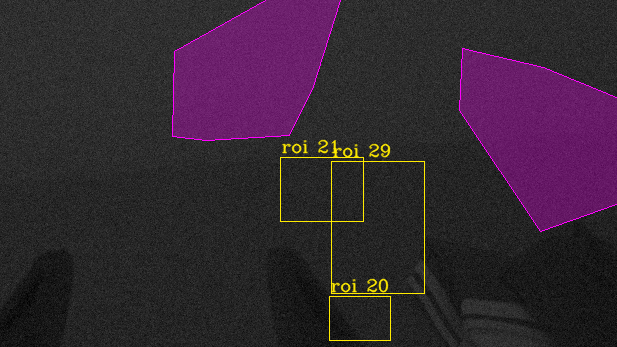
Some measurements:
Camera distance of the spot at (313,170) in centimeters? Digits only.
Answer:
47
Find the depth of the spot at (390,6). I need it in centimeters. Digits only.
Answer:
66
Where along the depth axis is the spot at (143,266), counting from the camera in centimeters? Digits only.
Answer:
32
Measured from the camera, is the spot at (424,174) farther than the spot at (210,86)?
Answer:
No
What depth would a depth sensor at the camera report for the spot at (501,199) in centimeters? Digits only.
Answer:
41
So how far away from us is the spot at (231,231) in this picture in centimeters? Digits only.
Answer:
36
